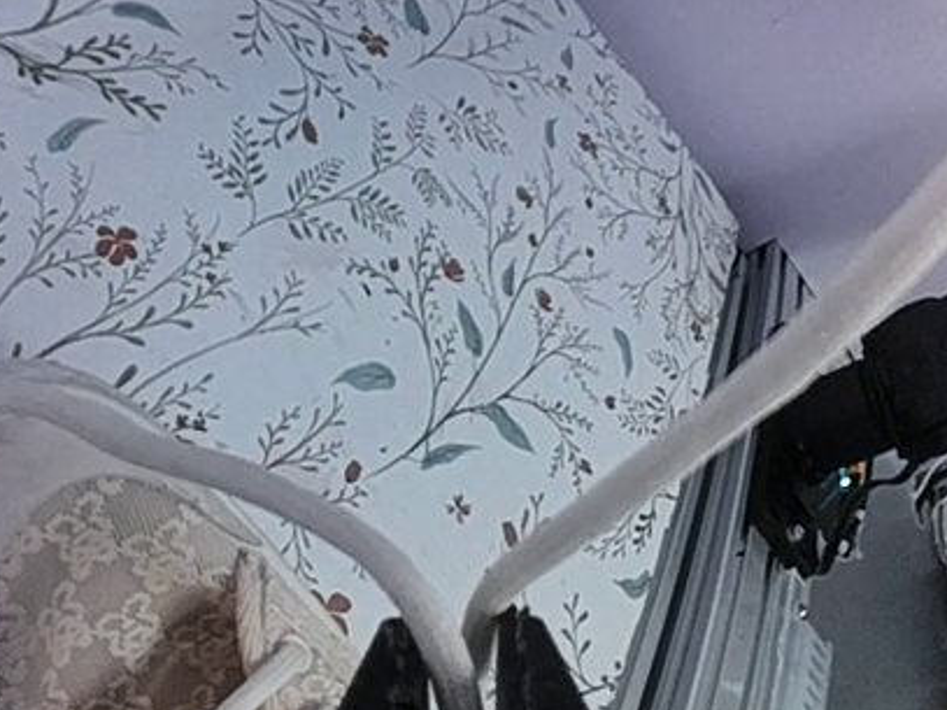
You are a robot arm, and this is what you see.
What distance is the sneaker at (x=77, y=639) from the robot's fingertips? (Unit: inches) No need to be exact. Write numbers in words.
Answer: three inches
